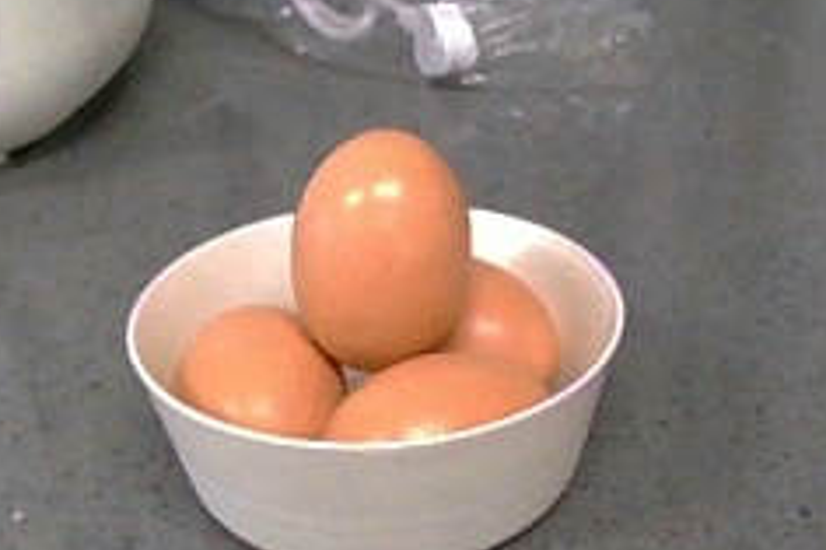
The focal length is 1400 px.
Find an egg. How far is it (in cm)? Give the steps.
Position in the image: (383, 222)
Endpoints: (292, 250), (467, 250)
Size in the image = 467 - 292 = 175 px
True size ~ 4.1 cm
Depth = focal length * true size / size in the image = 1400 * 4.1 / 175 = 32.8 cm
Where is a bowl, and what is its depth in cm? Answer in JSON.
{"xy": [369, 509], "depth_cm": 30.1}
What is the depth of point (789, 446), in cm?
36.7
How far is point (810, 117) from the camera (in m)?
0.574
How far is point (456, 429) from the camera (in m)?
0.303
